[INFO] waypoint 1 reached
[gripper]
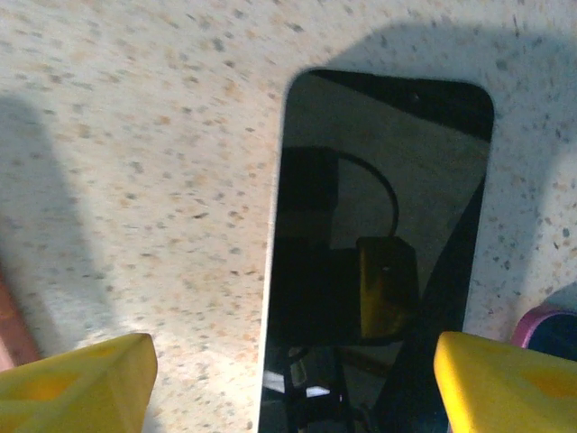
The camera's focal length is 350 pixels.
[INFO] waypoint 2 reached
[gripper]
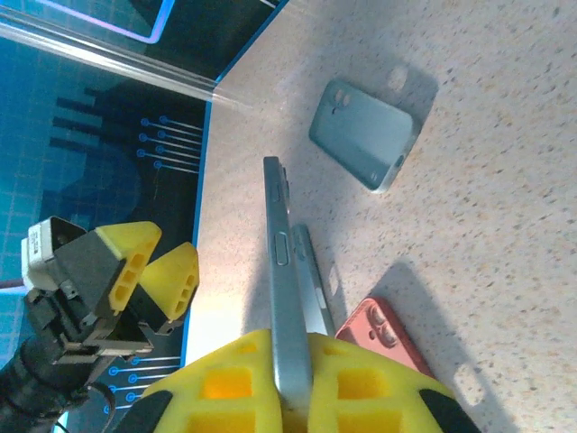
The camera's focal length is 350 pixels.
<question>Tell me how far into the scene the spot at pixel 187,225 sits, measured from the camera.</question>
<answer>83.3 cm</answer>
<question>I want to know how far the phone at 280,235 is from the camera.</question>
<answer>11.0 cm</answer>
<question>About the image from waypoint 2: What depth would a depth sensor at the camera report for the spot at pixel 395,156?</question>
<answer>30.9 cm</answer>
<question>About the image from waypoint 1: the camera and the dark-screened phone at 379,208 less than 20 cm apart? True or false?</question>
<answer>true</answer>
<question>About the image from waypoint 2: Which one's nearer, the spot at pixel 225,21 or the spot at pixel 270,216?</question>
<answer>the spot at pixel 270,216</answer>
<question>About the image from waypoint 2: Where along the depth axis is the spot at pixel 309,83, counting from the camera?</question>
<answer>45.4 cm</answer>
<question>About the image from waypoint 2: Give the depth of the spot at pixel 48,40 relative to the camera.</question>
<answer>69.1 cm</answer>
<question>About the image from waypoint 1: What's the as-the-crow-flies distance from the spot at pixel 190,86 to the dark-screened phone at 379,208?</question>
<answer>8.0 cm</answer>
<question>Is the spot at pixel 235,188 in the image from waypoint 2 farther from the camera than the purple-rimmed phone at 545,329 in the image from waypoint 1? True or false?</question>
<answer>true</answer>
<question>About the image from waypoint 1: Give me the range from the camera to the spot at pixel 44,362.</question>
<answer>7.4 cm</answer>
